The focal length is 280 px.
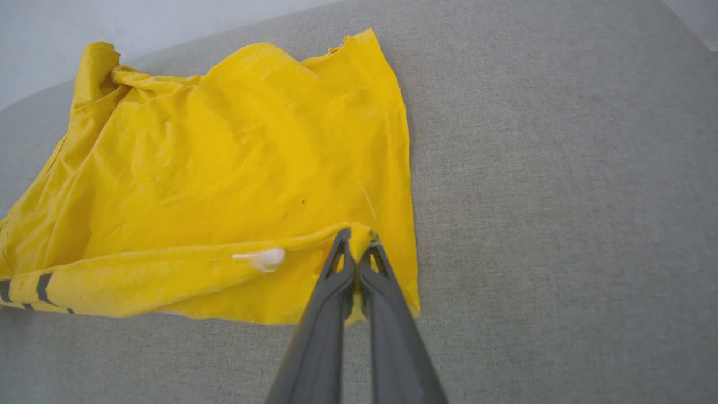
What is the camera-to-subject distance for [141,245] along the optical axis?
0.217m

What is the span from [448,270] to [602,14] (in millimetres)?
281

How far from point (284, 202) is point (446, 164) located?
0.401ft

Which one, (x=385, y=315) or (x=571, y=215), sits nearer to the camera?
(x=385, y=315)

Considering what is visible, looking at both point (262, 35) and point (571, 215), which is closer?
point (571, 215)

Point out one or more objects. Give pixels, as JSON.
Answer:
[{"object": "small white tag", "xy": [261, 258]}]

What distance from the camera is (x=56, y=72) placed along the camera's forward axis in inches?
23.21

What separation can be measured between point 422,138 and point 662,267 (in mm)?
166

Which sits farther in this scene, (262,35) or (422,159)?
(262,35)

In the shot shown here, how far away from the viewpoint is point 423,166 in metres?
0.203

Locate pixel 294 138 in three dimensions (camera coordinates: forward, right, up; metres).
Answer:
(0.224, -0.051, 0.050)

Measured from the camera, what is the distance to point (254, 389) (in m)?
0.181

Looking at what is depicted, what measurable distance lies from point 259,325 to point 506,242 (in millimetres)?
172

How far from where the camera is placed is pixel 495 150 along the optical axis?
0.652 ft

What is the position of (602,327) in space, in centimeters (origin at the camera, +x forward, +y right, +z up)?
(14.9, 13.7, -7.1)

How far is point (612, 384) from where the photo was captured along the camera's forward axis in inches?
5.52

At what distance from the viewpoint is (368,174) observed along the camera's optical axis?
0.202 m

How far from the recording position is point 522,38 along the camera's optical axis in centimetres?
24.2
